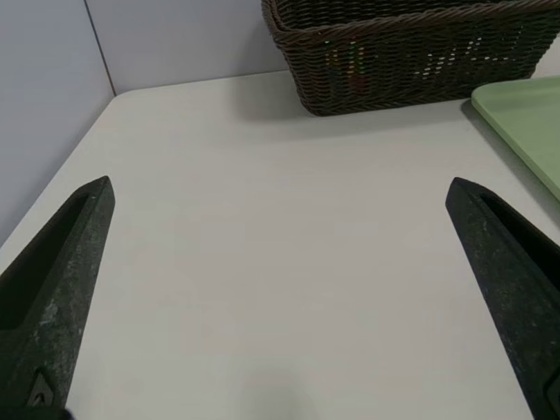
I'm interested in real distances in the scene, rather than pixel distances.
Compute the norm of the vector from point 163,417 to point 471,344.
Answer:
6.6 inches
depth from camera for point 471,344
Answer:
9.8 inches
Quick one: depth of point 507,250?
Answer:
3.8 inches
